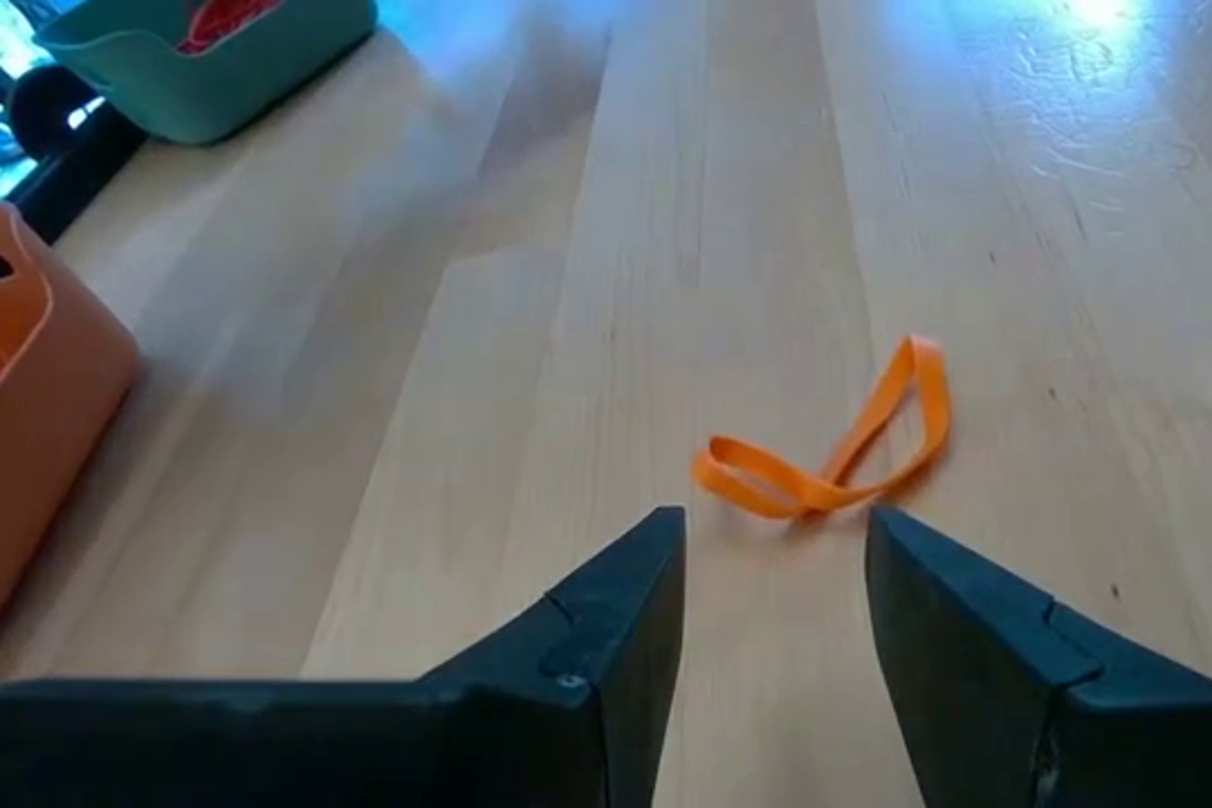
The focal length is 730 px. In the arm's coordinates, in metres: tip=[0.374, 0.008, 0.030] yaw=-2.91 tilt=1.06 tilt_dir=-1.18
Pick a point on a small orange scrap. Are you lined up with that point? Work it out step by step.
Small orange scrap: pixel (741, 472)
Spot straight below the gripper: (825, 641)
Gap right in the image: about -0.015 m
Gap up in the image: about 0.038 m
Image right, in the arm's axes = (cos(yaw), sin(yaw)) = (cos(-2.91), sin(-2.91)) = (-0.973, -0.230)
Image up, in the arm's axes = (-sin(yaw), cos(yaw)) = (0.230, -0.973)
Move = gap right * image right + gap up * image up = -0.015 * (-0.973, -0.230) + 0.038 * (0.230, -0.973) = (0.023, -0.034) m
Target = tip + move = (0.374, 0.008) + (0.023, -0.034) = (0.397, -0.026) m
Distance to move = sqrt(0.023^2 + (-0.034)^2) = 0.041 m
Lined up (within 0.02 m)? 0.041 >= 0.02, so no
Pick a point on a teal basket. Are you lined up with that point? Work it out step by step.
Teal basket: pixel (194, 97)
Spot straight below the gripper: (825, 641)
Gap right in the image: about -0.278 m
Gap up in the image: about 0.286 m
Image right, in the arm's axes = (cos(yaw), sin(yaw)) = (cos(-2.91), sin(-2.91)) = (-0.973, -0.230)
Image up, in the arm's axes = (-sin(yaw), cos(yaw)) = (0.230, -0.973)
Move = gap right * image right + gap up * image up = -0.278 * (-0.973, -0.230) + 0.286 * (0.230, -0.973) = (0.336, -0.214) m
Target = tip + move = (0.374, 0.008) + (0.336, -0.214) = (0.710, -0.206) m
Distance to move = sqrt(0.336^2 + (-0.214)^2) = 0.398 m
Lined up (within 0.02 m)? 0.398 >= 0.02, so no
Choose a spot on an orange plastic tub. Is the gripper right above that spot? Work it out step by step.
Orange plastic tub: pixel (63, 349)
Spot straight below the gripper: (825, 641)
Gap right in the image: about -0.223 m
Gap up in the image: about 0.102 m
Image right, in the arm's axes = (cos(yaw), sin(yaw)) = (cos(-2.91), sin(-2.91)) = (-0.973, -0.230)
Image up, in the arm's axes = (-sin(yaw), cos(yaw)) = (0.230, -0.973)
Move = gap right * image right + gap up * image up = -0.223 * (-0.973, -0.230) + 0.102 * (0.230, -0.973) = (0.240, -0.048) m
Target = tip + move = (0.374, 0.008) + (0.240, -0.048) = (0.614, -0.040) m
Distance to move = sqrt(0.240^2 + (-0.048)^2) = 0.245 m
Lined up (within 0.02 m)? 0.245 >= 0.02, so no
